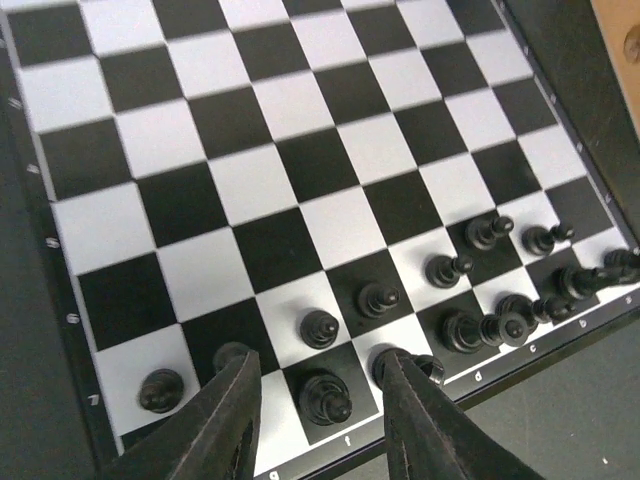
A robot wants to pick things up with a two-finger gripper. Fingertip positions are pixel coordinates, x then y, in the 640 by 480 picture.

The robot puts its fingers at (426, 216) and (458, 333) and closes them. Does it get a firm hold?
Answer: No

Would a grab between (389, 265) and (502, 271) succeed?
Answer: Yes

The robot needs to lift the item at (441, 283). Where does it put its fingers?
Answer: [[415, 277], [478, 268]]

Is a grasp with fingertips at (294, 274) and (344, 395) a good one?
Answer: No

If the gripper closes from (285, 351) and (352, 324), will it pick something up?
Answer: Yes

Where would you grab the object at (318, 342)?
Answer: [[276, 342], [356, 318]]

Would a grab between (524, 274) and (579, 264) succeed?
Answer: No

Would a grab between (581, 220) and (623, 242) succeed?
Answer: No

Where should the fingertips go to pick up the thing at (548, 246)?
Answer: [[509, 234], [575, 242]]

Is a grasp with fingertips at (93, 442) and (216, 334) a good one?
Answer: Yes

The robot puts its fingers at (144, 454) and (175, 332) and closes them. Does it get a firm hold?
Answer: Yes

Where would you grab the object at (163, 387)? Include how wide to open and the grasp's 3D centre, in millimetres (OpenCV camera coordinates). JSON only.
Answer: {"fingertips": [[125, 422], [198, 361]], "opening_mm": 32, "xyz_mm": [-58, 54, 143]}

